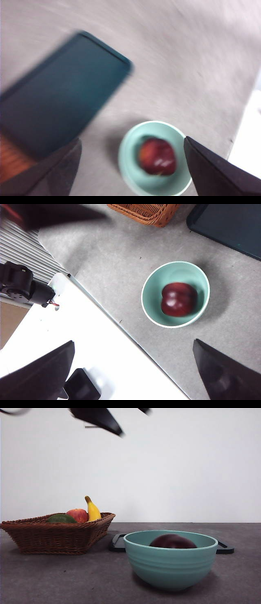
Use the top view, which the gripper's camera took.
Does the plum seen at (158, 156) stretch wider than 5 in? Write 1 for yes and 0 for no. 0
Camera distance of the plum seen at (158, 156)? Looks like 12 in.
